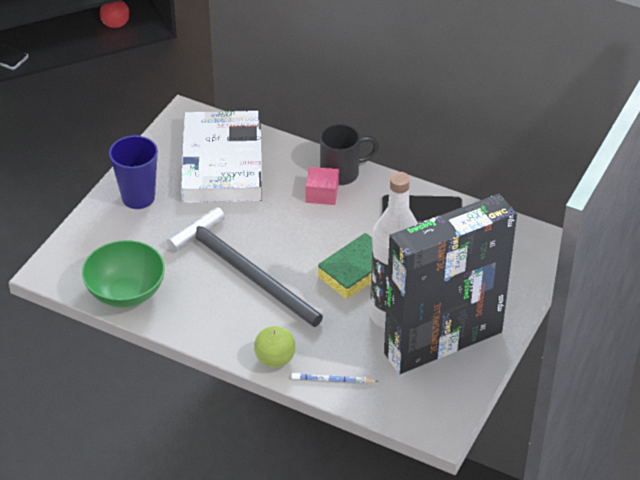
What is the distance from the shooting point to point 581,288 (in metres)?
2.114

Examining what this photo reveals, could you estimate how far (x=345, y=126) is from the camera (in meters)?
2.823

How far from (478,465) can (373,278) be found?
114.0 cm

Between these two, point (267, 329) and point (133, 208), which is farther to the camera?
point (133, 208)

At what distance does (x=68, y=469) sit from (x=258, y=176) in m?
1.071

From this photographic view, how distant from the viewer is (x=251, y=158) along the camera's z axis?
283.3cm

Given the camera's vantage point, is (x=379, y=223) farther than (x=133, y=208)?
No

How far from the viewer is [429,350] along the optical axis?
8.272 ft

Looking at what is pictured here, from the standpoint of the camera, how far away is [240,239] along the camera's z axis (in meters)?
2.739

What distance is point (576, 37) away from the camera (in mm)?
2669

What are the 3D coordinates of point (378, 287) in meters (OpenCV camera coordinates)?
(0.093, 0.076, 2.538)

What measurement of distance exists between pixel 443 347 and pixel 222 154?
0.578 meters

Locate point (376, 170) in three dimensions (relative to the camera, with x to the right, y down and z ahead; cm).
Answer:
(10.1, -12.5, 286.3)

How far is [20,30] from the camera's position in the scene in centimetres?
464.1

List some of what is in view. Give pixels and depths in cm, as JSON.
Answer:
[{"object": "cup", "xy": [135, 170], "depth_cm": 270.9}, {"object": "sponge", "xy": [349, 267], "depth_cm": 265.1}]

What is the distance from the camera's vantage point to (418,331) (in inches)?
97.37

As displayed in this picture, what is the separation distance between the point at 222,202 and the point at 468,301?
1.765ft

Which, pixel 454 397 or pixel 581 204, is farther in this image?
pixel 454 397
